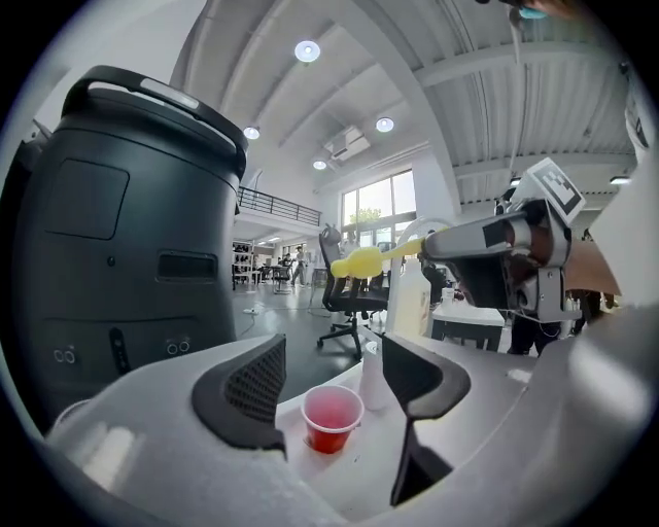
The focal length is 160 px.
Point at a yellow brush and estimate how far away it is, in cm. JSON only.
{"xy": [362, 264], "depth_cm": 15.9}
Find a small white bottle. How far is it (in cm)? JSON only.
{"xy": [413, 306], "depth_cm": 27.1}
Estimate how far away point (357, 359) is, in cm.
115.7
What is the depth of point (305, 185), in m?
6.31
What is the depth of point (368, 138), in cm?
438.5
